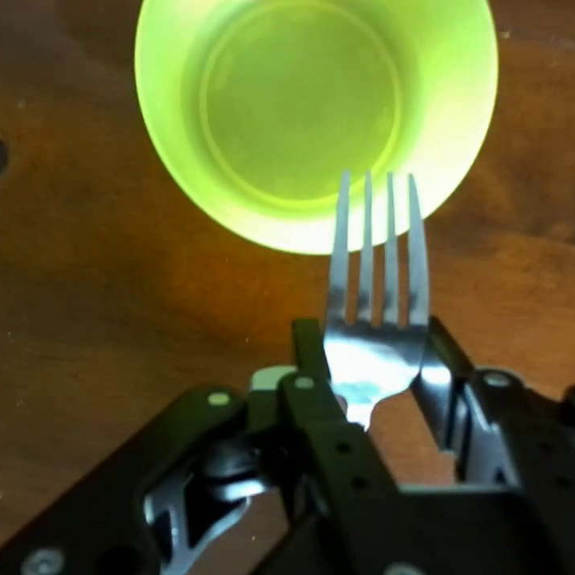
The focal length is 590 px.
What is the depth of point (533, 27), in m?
0.243
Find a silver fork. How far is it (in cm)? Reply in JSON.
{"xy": [375, 358], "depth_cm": 15.6}
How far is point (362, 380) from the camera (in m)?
0.157
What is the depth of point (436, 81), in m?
0.221
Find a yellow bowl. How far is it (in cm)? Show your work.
Pixel: (177, 119)
Endpoints: (146, 127), (488, 127)
Size in pixels = 488 - 146 = 342 px
Actual size ~ 11.3 cm
Distance from the camera = focal length * actual size / size in pixels = 590 * 11.3 / 342 = 19.5 cm
